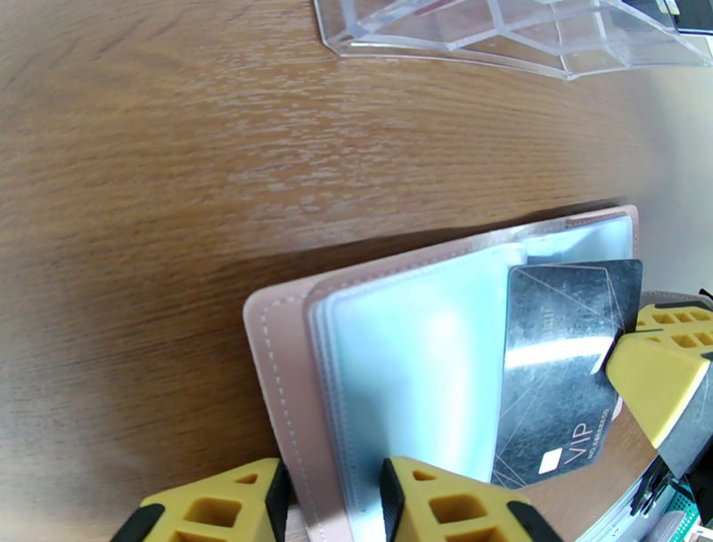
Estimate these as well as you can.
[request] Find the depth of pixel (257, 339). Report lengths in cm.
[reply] Relative to the camera, pixel (257, 339) sits at a depth of 7.7 cm.
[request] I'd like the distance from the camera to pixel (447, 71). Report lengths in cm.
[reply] The camera sees pixel (447, 71) at a depth of 8.4 cm.
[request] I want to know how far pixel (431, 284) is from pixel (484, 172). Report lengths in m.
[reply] Pixel (431, 284) and pixel (484, 172) sit about 0.035 m from each other.
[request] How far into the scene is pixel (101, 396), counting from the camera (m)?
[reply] The distance between the lens and pixel (101, 396) is 0.071 m.
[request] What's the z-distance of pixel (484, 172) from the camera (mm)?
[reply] The camera sees pixel (484, 172) at a depth of 92 mm.
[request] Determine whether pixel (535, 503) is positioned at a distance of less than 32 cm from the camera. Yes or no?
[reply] Yes
